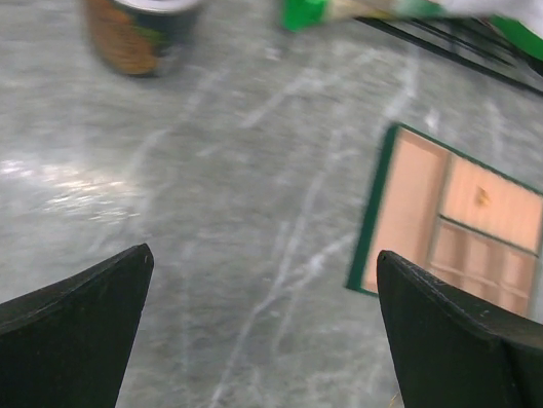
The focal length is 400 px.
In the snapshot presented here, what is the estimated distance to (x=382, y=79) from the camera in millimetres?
380

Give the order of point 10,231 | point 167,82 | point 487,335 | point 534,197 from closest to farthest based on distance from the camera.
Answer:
point 487,335 → point 10,231 → point 167,82 → point 534,197

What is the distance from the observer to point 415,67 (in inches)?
15.55

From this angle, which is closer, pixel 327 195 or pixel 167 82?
pixel 167 82

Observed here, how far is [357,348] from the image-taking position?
35.9 cm

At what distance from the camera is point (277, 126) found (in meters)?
0.34

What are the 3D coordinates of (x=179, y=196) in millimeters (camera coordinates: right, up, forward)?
(-70, 5, 308)

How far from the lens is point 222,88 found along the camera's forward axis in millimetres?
323

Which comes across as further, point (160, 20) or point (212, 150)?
point (212, 150)

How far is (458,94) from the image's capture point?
1.360ft

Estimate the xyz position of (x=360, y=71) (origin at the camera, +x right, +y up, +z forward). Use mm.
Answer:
(83, 123, 372)

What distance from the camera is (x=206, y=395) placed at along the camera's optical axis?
0.31 metres

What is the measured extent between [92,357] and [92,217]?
7.85 inches

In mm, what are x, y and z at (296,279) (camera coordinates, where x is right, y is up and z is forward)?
(21, -64, 340)

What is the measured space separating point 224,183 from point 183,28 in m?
0.12

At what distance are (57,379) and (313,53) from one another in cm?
32.7

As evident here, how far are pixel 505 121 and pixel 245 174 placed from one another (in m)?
0.31

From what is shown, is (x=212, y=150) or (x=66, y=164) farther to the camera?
(x=212, y=150)

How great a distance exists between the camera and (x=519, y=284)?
0.42 m

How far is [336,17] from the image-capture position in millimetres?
310

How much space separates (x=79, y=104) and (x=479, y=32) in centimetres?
39.6

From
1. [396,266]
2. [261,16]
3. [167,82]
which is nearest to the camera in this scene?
[396,266]

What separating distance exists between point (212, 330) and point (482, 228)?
278mm
